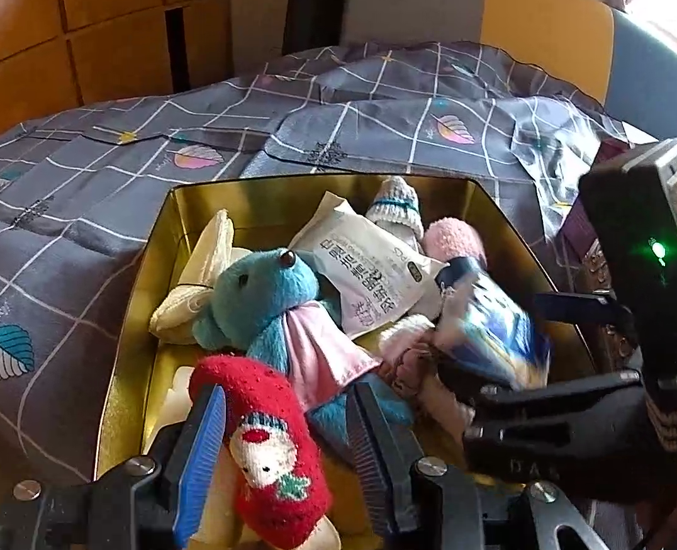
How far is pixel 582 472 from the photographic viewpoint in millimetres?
101

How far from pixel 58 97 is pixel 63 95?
0.01m

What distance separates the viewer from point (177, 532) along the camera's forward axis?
0.194 feet

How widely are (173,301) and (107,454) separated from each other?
0.12 metres

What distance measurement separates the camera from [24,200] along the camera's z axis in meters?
0.37

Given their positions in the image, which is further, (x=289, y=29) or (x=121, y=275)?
(x=289, y=29)

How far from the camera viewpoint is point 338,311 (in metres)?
0.26

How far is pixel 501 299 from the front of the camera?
215mm

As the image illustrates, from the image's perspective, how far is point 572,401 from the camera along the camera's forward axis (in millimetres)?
129

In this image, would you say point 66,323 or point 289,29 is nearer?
point 66,323

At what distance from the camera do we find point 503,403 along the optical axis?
5.64 inches

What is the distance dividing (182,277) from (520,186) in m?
0.38

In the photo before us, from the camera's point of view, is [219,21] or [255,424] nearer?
[255,424]

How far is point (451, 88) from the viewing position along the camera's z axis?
0.66 m

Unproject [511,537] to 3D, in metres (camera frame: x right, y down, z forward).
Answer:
(0.040, 0.056, 0.064)

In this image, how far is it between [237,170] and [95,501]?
41.4 cm

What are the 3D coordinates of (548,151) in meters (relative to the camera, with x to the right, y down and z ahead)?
(0.353, -0.203, 0.550)

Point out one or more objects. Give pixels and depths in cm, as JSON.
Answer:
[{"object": "gold tin", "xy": [143, 328], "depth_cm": 22.4}, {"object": "blue stuffed bear", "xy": [268, 303], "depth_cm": 21.3}, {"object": "red sock", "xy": [268, 448], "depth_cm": 15.5}, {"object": "rolled white sock", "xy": [394, 209], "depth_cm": 30.1}, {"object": "cream cloth", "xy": [199, 278], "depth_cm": 26.5}, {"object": "grey checked quilt", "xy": [55, 202], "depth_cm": 36.9}]
